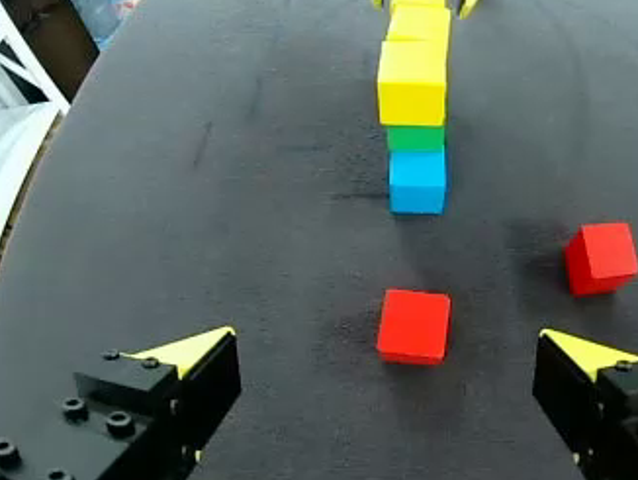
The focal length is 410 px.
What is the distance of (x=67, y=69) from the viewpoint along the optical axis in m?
1.49

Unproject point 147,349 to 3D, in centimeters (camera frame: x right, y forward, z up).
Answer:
(-10.5, 23.0, -6.8)

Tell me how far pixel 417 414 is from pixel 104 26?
215.3 centimetres

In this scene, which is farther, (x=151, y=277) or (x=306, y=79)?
(x=306, y=79)

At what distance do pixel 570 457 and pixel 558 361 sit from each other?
129 mm

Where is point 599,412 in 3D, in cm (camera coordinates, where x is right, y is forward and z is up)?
(5.3, 6.3, -3.7)

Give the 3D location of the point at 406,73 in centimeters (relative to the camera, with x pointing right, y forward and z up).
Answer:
(3.7, 16.8, 7.3)

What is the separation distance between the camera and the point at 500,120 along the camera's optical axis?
254 millimetres

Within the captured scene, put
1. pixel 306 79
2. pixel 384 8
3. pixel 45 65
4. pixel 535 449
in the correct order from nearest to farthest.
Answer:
1. pixel 535 449
2. pixel 306 79
3. pixel 384 8
4. pixel 45 65

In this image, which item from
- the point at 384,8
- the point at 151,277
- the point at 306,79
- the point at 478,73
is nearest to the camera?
the point at 151,277

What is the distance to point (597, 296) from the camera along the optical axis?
0.631ft

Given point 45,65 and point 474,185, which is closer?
point 474,185

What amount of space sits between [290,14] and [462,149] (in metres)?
0.22

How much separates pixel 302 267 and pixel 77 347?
16.7cm

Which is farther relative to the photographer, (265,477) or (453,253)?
(453,253)

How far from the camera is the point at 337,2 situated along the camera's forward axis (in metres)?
0.34

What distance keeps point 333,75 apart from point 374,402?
232 millimetres

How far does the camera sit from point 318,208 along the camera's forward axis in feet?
0.82

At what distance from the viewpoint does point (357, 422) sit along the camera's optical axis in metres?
0.20

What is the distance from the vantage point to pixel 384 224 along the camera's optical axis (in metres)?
0.24

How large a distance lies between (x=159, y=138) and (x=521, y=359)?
293mm

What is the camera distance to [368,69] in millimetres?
296

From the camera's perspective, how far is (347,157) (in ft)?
0.86
